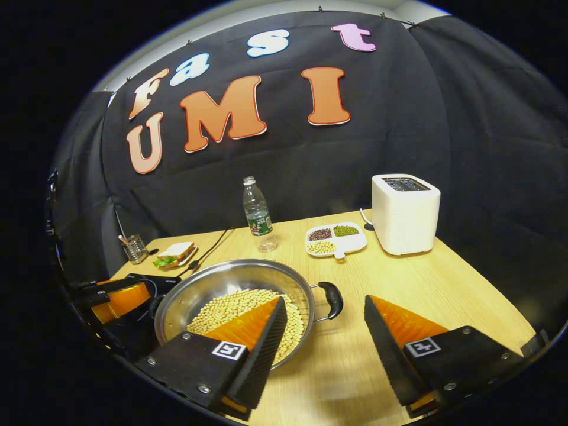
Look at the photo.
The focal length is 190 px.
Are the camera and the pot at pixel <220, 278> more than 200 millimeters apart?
yep
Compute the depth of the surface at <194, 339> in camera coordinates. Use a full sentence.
The picture puts the surface at <194, 339> at a depth of 72 millimeters.
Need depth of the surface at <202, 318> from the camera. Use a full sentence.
The distance from the camera to the surface at <202, 318> is 276 millimeters.
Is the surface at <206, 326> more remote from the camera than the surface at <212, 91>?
nope
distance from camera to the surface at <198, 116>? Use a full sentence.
The picture puts the surface at <198, 116> at a depth of 650 millimeters.
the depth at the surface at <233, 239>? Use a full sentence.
The surface at <233, 239> appears at a camera distance of 640 millimeters.
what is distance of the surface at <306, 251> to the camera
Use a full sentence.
The distance from the camera to the surface at <306, 251> is 473 millimeters.
